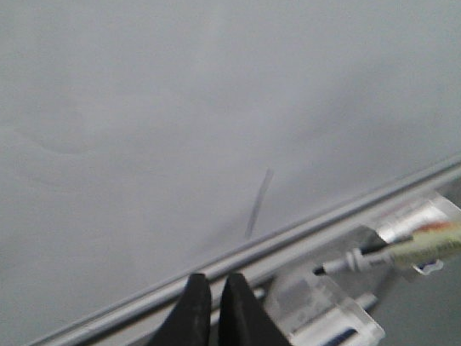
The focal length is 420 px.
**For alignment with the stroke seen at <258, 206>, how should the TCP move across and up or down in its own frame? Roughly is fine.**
Right: 0.03 m, then down: 0.06 m.

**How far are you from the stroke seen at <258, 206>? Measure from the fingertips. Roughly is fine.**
About 0.22 m.

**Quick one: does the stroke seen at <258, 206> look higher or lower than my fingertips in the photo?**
Higher.

